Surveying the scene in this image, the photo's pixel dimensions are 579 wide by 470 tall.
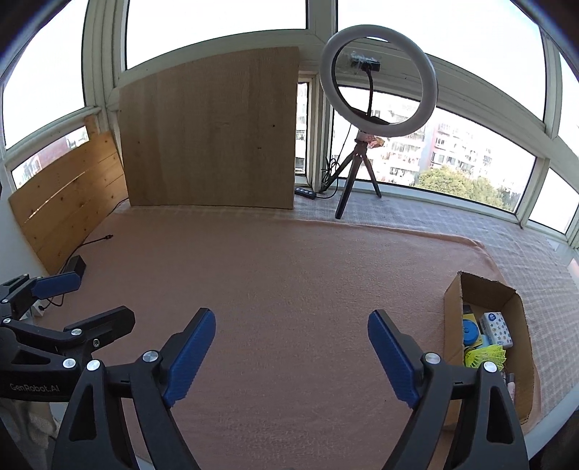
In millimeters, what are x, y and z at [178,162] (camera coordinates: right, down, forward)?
(-305, -240, 519)

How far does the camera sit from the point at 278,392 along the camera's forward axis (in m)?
0.243

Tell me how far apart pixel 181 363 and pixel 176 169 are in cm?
59.7

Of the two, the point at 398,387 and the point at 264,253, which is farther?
the point at 264,253

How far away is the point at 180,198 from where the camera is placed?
0.575 metres

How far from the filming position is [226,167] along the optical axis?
0.516 meters

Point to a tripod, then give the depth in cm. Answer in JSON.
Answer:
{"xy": [356, 170], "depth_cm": 49.2}

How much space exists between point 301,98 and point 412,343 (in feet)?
2.005

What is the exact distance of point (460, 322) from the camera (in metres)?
0.239

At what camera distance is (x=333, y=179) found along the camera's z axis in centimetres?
57.1

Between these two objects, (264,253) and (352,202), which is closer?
(264,253)

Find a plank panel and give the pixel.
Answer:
(69,203)

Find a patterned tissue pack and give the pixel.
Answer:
(498,327)

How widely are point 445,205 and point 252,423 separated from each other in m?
0.776

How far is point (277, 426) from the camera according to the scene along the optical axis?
0.208 metres

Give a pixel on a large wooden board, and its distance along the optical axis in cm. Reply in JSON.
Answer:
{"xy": [214, 134], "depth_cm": 47.3}

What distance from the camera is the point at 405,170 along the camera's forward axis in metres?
0.604

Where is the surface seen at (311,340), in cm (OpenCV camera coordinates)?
(3.0, 12.7, 30.1)

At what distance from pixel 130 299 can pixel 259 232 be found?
30.8 centimetres

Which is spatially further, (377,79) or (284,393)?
(377,79)

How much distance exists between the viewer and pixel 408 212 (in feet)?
1.844
